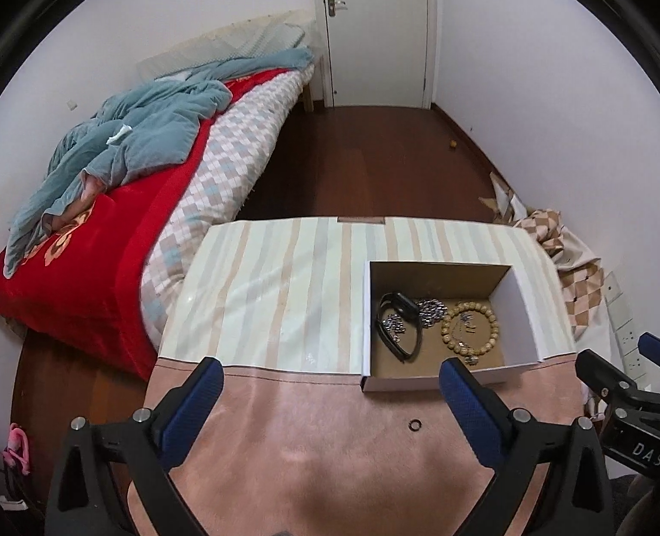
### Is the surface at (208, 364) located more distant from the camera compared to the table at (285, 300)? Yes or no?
No

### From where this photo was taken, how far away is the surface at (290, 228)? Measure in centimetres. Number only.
40.5

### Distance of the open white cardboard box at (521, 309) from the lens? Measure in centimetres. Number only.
22.7

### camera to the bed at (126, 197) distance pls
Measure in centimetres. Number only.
44.3

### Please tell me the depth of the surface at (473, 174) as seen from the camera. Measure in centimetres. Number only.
126.4

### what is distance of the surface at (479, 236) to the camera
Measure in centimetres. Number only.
37.4

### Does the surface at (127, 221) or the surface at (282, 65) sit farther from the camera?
surface at (282, 65)

